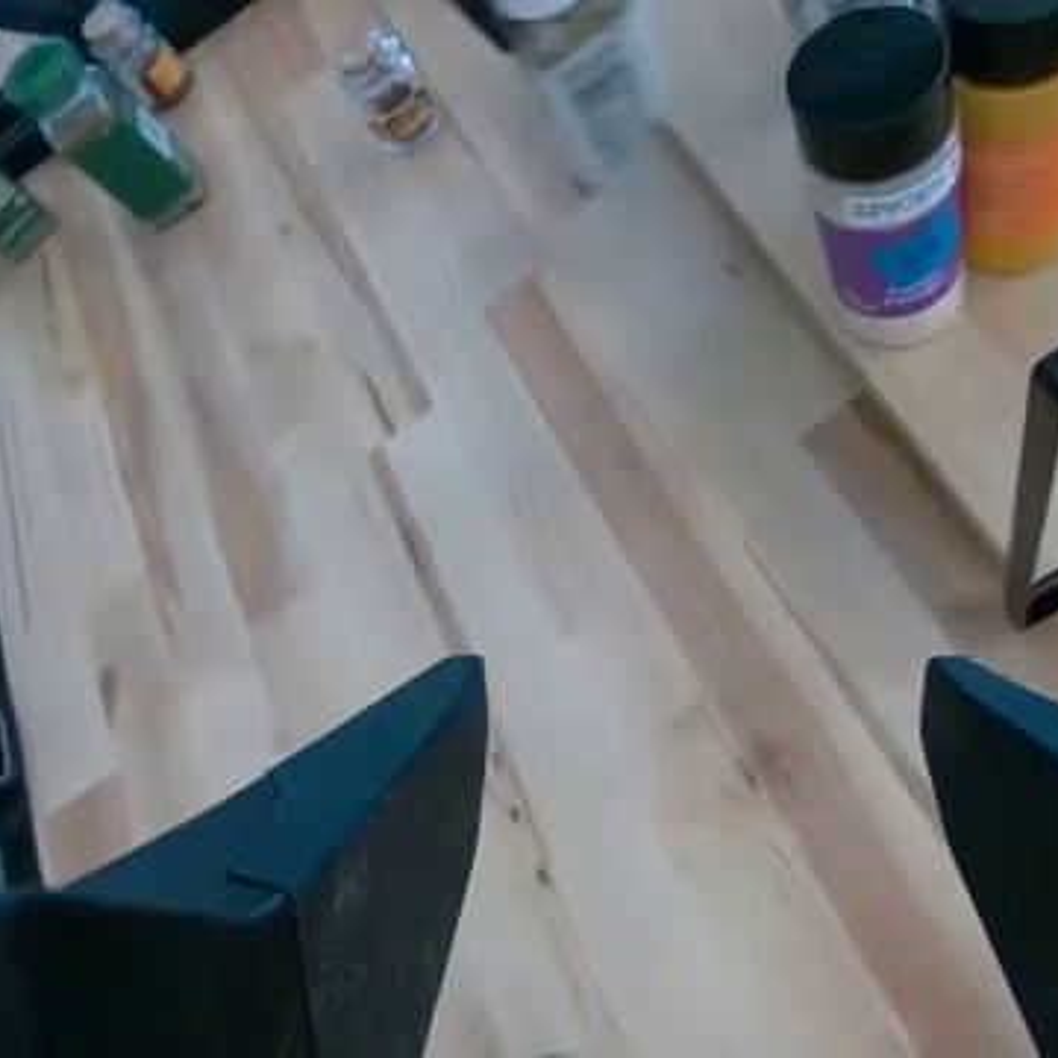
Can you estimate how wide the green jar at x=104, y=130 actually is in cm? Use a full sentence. The estimated width of the green jar at x=104, y=130 is 4.9 cm.
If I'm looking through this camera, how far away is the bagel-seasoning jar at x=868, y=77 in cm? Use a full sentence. Along the camera's viewing axis, the bagel-seasoning jar at x=868, y=77 is 25.5 cm out.
